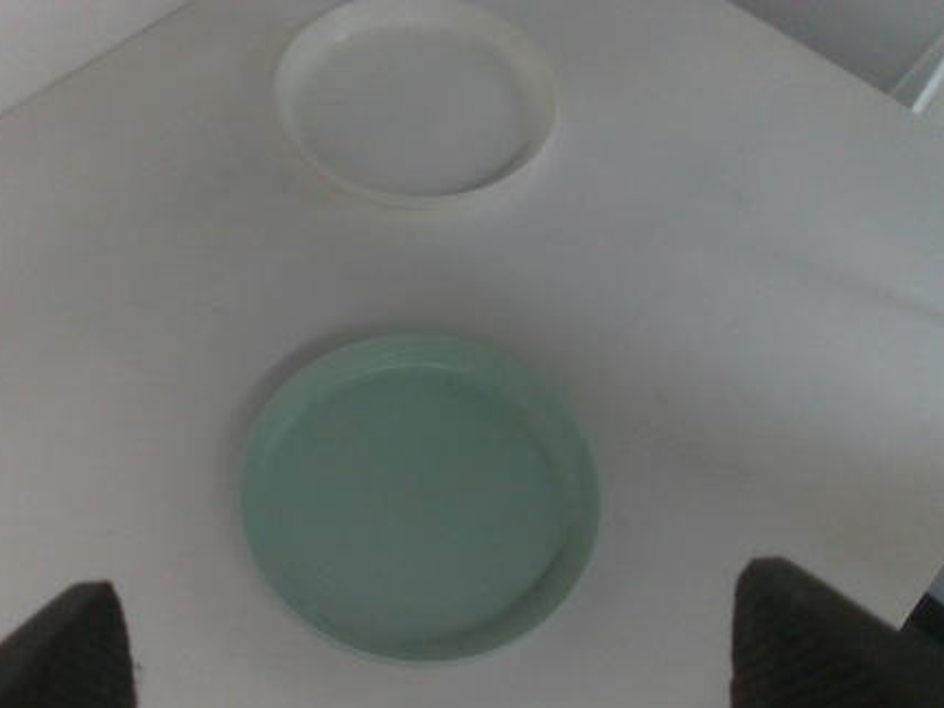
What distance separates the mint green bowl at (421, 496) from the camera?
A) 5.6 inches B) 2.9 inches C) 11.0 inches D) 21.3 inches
D
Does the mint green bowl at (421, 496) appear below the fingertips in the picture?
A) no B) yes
A
